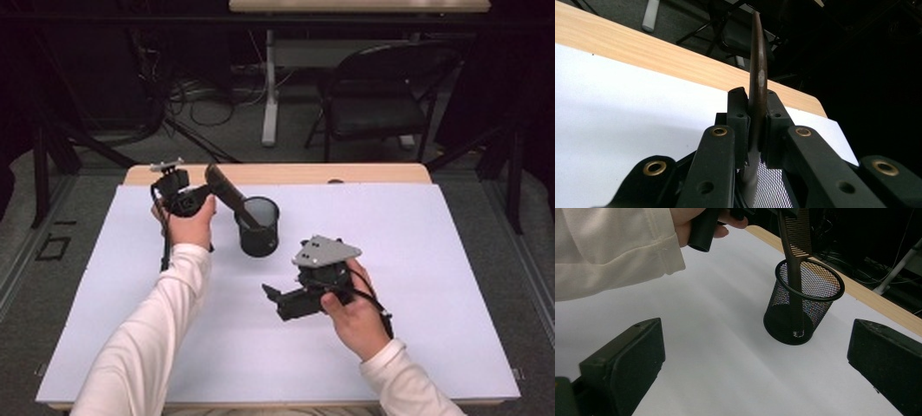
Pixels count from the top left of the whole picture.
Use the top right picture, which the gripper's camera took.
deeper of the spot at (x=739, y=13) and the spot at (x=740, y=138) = The spot at (x=739, y=13)
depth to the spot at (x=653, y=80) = 10.3 inches
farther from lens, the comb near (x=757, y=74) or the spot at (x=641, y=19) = The spot at (x=641, y=19)
